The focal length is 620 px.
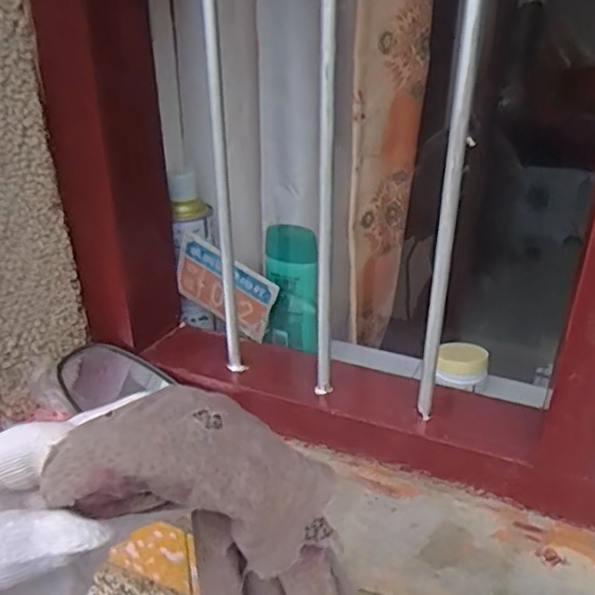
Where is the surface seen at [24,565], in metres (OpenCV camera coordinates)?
(-0.102, 0.100, 0.226)

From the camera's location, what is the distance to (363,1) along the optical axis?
0.649 metres

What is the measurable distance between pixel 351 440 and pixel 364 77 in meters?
0.384

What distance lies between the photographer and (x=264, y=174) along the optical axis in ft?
2.446

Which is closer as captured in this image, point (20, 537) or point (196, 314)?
point (20, 537)

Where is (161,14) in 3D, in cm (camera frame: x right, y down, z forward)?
(-12.8, -26.7, 61.4)

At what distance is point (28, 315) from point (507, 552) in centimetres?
47.2

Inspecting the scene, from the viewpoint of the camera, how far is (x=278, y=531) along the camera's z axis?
260mm

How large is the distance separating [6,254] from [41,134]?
4.36 inches

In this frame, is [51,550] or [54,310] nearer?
[51,550]

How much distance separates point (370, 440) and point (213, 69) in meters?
0.339

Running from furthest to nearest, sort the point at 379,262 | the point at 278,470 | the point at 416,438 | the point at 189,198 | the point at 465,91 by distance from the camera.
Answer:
the point at 379,262 > the point at 189,198 > the point at 416,438 > the point at 465,91 > the point at 278,470

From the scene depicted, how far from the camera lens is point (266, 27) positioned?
68.1cm

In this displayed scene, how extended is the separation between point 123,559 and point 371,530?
0.227 meters

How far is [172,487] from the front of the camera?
235 mm

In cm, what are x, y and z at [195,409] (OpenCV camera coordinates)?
(-4.3, 4.8, 25.9)

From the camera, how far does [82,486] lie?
22.6 cm

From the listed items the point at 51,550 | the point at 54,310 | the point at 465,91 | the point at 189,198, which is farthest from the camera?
the point at 189,198

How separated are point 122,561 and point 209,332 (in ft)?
0.887

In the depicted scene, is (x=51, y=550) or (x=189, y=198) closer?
(x=51, y=550)

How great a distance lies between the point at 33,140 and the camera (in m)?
0.560

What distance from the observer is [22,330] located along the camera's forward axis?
23.04 inches

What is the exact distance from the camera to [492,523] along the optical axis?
491 millimetres
